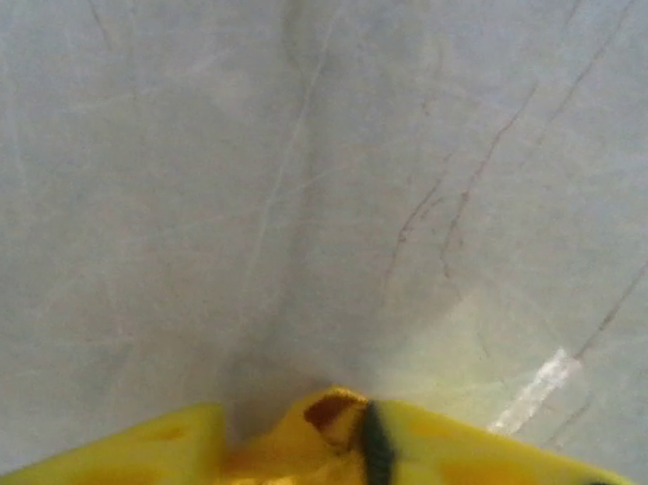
Between the point at [156, 45] and the point at [35, 428], the one closer to the camera is the point at [156, 45].
The distance between the lens and the point at [455, 63] is 7.8cm.
Relative to the camera, the point at [171, 250] sits at a depth of 8.6cm.
The segment joining the point at [370, 201] and the point at [108, 298] has a length of 4.6cm.
